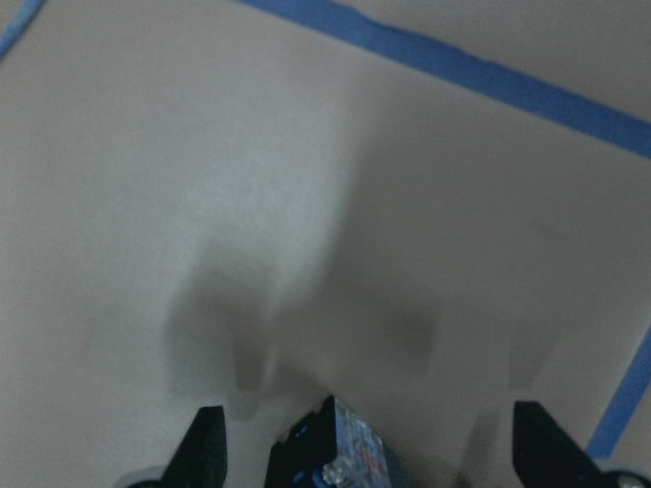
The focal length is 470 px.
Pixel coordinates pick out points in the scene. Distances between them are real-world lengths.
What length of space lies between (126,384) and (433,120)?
14.5 centimetres

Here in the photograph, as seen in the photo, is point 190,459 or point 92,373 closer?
point 190,459

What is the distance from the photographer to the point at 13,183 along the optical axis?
0.163 meters

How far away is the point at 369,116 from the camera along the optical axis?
157 millimetres

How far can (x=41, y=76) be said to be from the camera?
0.524 ft

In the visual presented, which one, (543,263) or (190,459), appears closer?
(190,459)

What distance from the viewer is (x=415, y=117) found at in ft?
0.512

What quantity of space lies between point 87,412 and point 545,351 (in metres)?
0.169

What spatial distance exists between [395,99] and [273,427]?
12.5 cm

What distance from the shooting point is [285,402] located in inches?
6.77

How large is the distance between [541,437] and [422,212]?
2.95 inches

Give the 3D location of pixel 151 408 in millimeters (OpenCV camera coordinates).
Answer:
(-66, 61, 174)

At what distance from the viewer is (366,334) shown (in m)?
0.165

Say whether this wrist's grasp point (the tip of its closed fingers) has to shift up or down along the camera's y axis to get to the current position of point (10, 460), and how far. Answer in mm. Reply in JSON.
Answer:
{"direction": "down", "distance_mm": 23}

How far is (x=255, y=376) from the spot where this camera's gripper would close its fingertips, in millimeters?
41

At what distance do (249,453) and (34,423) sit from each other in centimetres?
8.1

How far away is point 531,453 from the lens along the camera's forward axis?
5.19 inches

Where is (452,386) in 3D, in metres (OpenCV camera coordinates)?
(0.044, 0.052, 0.169)

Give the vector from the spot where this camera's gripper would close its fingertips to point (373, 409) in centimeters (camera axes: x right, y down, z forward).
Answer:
(0.4, 0.2, 1.0)

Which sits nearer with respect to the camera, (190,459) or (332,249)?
(190,459)

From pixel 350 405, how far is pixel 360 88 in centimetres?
11.1

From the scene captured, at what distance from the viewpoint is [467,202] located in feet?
0.519

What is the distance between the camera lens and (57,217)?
0.166m

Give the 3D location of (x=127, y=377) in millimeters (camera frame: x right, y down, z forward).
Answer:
(-74, 50, 173)

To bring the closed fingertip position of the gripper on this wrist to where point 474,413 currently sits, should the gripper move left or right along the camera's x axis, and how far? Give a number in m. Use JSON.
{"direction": "right", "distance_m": 0.041}
